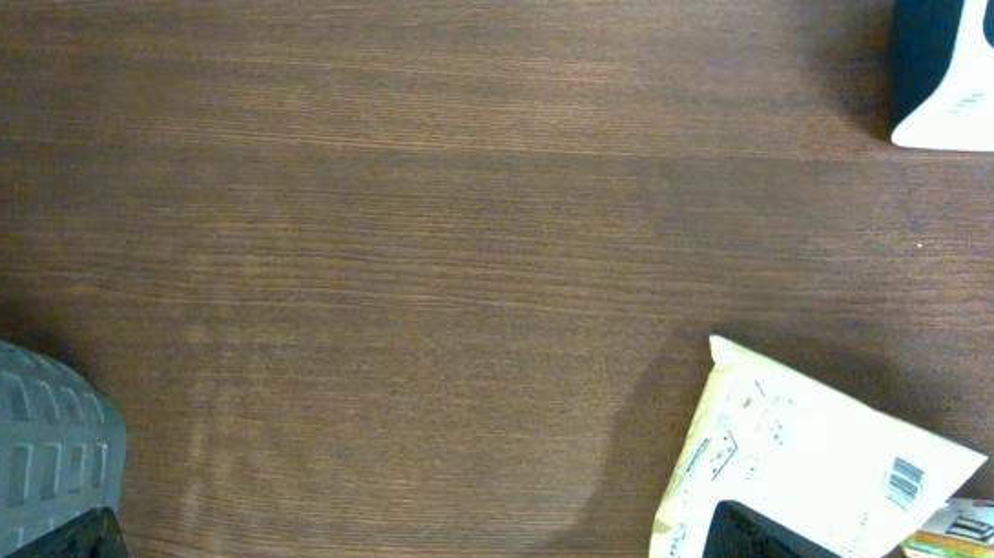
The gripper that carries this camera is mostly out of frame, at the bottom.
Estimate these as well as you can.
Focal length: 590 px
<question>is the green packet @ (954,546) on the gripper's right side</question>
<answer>Yes</answer>
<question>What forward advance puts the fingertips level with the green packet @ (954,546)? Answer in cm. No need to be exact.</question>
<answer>15 cm</answer>
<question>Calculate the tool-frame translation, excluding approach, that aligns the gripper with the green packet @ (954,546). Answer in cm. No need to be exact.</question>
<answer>Right by 27 cm / down by 16 cm</answer>
